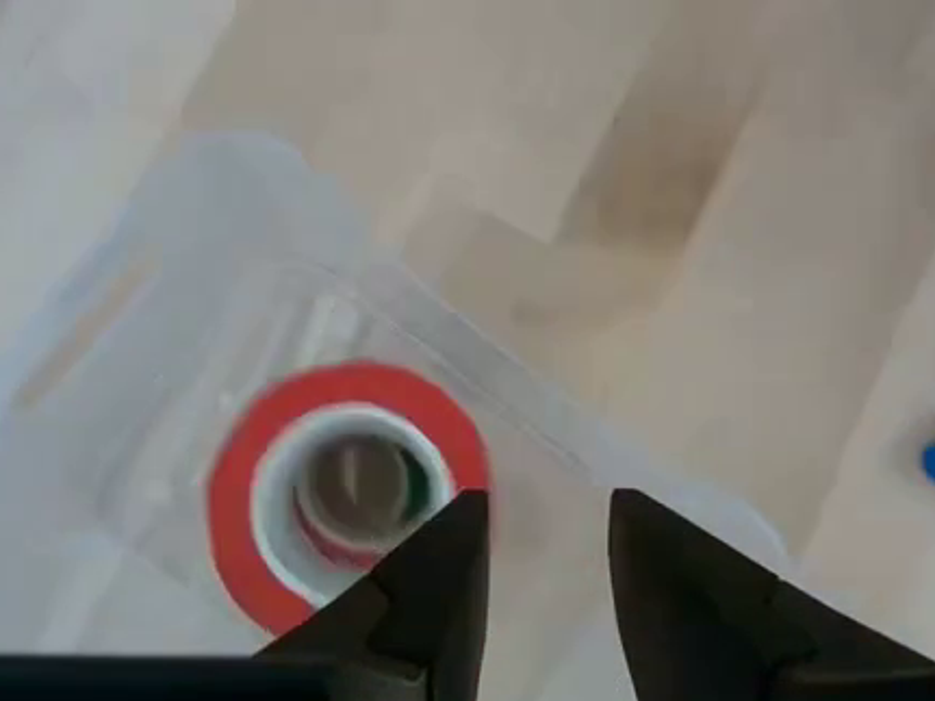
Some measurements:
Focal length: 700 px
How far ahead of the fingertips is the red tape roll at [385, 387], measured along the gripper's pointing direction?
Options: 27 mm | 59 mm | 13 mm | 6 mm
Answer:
59 mm
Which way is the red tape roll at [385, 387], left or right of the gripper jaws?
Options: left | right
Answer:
left
